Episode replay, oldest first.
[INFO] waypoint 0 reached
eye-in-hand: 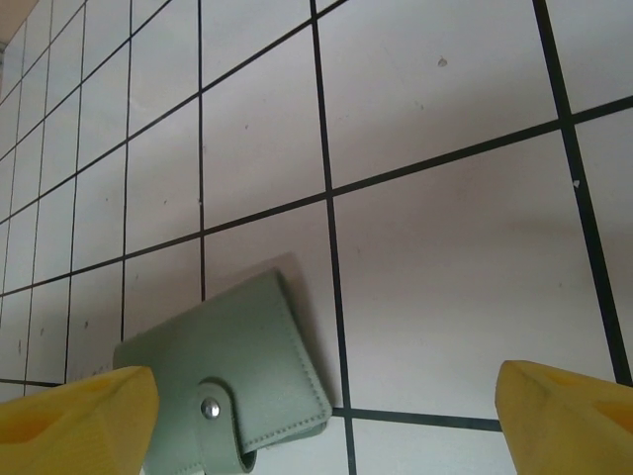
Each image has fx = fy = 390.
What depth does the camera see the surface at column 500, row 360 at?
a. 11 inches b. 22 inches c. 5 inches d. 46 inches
c

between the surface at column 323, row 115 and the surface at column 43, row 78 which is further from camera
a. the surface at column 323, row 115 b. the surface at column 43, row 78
b

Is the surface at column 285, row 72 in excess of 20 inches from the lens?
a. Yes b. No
b

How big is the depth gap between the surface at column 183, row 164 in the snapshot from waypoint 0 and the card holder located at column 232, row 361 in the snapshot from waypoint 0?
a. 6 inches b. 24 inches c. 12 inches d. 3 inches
d

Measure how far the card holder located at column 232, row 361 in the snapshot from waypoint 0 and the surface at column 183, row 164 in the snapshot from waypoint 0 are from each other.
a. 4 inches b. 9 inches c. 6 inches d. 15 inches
c

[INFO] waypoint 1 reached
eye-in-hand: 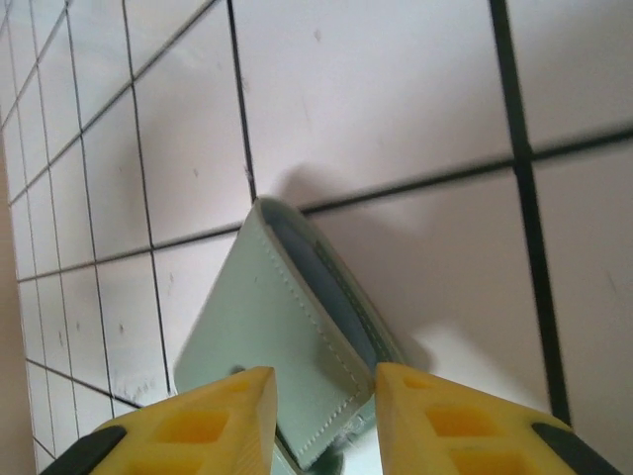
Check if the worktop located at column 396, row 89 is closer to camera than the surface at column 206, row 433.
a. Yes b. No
b

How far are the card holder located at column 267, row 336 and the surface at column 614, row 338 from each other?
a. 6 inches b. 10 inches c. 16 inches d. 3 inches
d

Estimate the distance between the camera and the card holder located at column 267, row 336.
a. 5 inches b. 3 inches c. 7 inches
a

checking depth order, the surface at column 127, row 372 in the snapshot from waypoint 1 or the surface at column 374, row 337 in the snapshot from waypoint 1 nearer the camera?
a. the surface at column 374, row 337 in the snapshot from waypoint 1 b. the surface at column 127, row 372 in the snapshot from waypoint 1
a

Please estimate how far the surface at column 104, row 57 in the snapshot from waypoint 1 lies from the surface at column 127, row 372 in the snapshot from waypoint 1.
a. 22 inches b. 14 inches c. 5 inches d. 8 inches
d

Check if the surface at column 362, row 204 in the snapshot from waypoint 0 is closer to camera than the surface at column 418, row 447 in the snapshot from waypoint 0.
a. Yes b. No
b

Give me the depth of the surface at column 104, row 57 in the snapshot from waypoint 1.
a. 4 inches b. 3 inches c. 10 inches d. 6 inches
c

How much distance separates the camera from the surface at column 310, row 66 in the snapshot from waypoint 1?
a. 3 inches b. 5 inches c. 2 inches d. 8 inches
b

